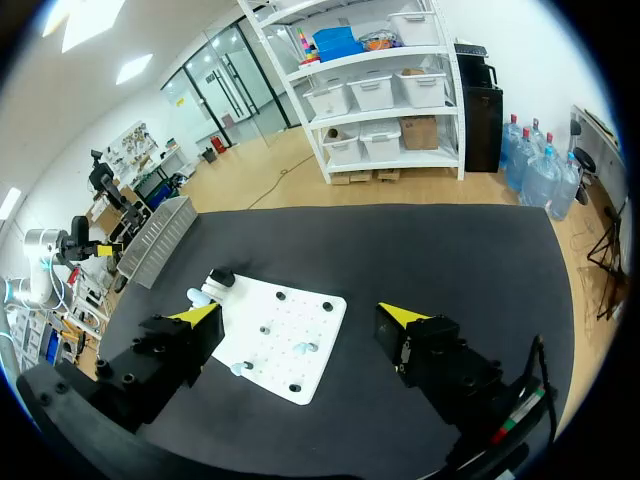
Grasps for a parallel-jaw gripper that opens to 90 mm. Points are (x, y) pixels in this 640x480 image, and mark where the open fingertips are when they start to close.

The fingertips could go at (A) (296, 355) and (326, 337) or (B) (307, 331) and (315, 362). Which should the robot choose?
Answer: B

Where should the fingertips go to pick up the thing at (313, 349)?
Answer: [[302, 335], [310, 362]]

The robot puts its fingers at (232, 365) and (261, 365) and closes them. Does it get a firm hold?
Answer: Yes

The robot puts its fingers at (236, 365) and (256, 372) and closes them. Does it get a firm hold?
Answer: Yes

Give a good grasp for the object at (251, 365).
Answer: [[244, 383], [251, 355]]

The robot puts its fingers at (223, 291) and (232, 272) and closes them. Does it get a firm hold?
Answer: Yes

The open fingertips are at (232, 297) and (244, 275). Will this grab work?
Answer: No

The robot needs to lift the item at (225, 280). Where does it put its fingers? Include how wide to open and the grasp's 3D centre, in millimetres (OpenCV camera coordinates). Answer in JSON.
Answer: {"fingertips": [[214, 294], [230, 265]], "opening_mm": 67, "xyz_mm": [-166, 91, 386]}

